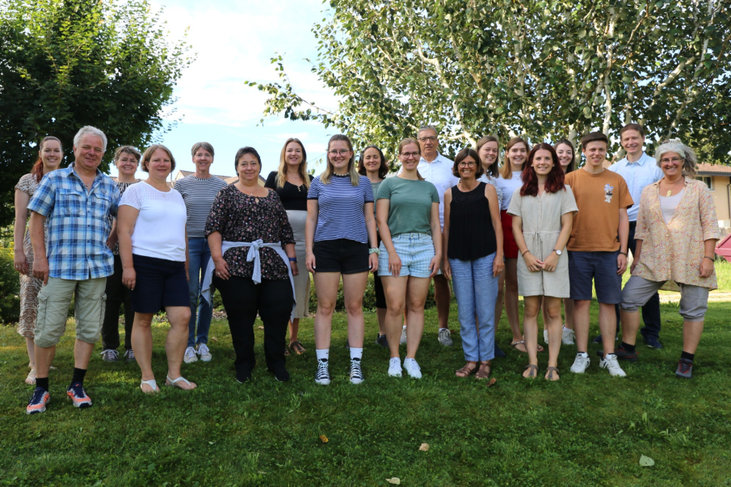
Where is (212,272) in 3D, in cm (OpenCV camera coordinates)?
(-143, 27, 452)

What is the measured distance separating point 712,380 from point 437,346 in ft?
9.03

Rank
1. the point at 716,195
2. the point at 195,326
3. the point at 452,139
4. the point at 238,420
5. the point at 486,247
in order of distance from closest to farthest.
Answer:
the point at 238,420 → the point at 486,247 → the point at 195,326 → the point at 452,139 → the point at 716,195

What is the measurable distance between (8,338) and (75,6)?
9.76 meters

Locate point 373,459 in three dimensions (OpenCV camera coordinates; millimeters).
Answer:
(52, 1407, 3154)

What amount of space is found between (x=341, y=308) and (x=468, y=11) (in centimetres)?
609

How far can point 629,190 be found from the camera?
227 inches

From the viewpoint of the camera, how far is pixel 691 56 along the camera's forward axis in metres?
8.81

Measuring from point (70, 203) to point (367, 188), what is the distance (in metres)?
2.53

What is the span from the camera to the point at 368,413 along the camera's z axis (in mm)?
3812

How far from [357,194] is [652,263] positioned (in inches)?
120

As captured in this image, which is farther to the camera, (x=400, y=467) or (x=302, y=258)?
(x=302, y=258)

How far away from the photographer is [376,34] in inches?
436

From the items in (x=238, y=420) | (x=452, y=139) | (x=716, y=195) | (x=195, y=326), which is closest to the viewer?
(x=238, y=420)

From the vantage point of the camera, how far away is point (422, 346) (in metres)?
5.93

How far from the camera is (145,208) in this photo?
13.4 ft

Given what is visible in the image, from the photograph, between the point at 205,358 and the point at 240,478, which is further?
the point at 205,358

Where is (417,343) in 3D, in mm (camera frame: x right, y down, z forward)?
(507, 983, 4762)

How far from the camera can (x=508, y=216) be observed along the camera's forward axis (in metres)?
5.42

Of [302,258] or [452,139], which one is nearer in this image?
[302,258]

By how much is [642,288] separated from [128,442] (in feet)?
15.7

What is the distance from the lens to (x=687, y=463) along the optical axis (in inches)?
125

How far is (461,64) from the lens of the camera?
9633 millimetres
